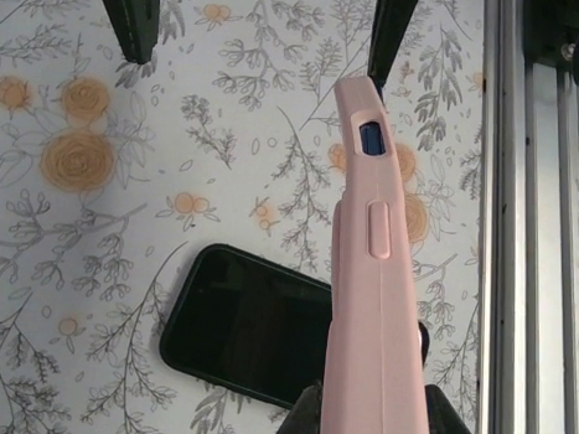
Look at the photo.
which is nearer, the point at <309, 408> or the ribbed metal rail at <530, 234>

point at <309, 408>

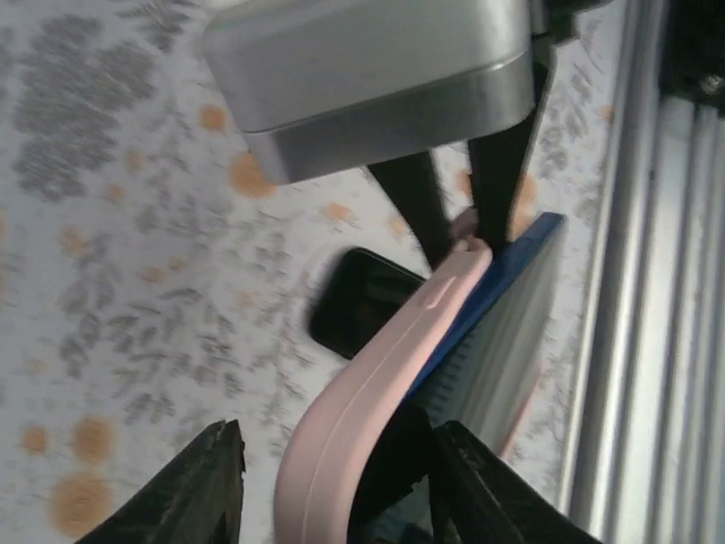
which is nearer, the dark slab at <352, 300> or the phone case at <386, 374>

phone case

